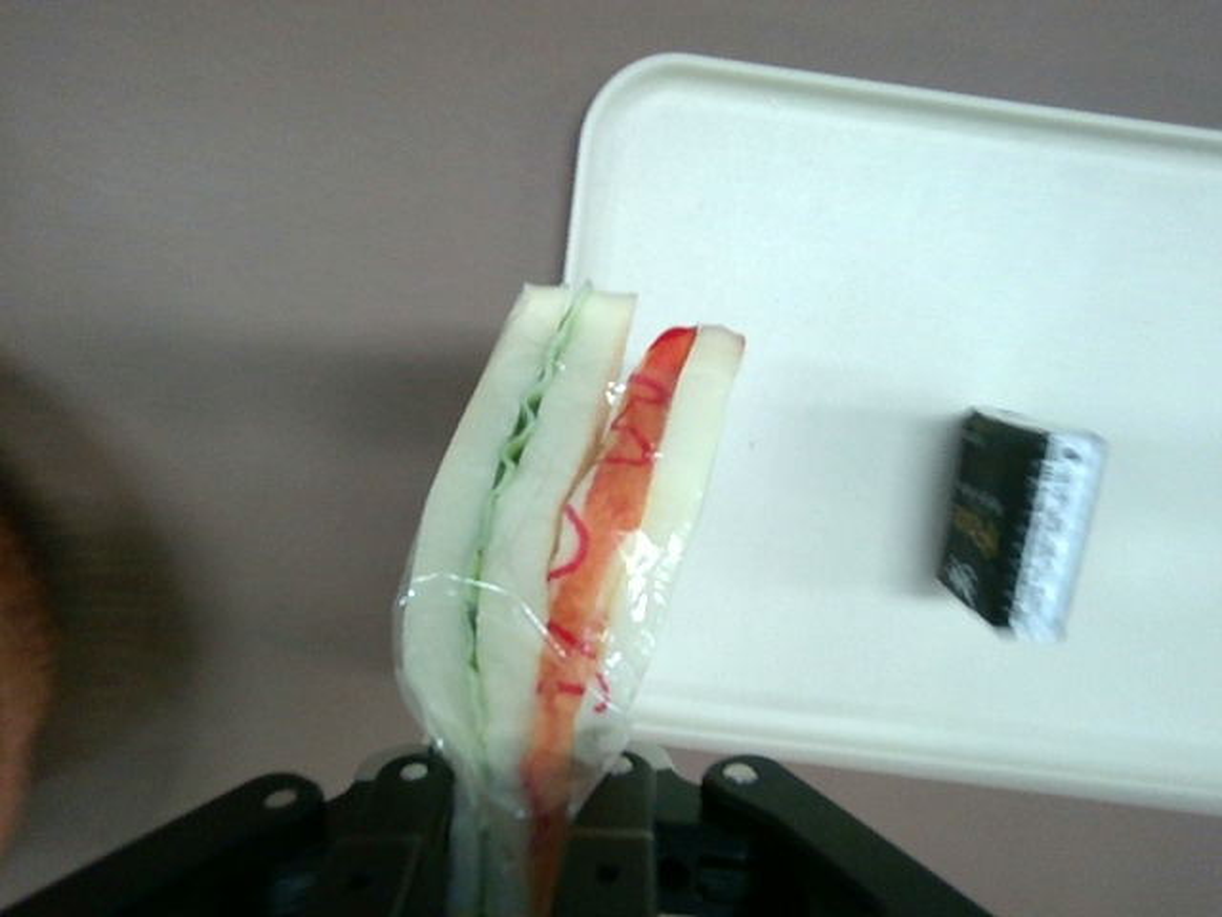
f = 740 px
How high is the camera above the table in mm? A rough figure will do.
298
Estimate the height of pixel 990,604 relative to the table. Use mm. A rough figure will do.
46
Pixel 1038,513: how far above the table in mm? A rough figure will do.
58
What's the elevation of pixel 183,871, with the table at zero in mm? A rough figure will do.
225
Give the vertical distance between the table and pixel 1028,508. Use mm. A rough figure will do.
56
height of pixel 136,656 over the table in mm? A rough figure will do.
0
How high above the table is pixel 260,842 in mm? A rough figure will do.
218
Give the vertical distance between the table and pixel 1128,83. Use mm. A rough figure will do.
0
